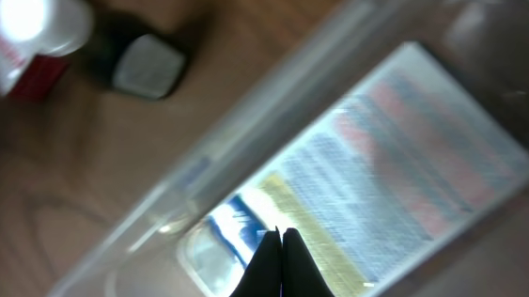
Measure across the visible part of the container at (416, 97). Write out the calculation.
Real size ≈ 15.5 cm
Opposite edges: (242, 102), (406, 274)
Size in the image = √((406 − 242)² + (274 − 102)²) = 238 px
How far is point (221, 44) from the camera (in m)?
0.231
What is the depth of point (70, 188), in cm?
24.8
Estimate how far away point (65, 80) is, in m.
0.252
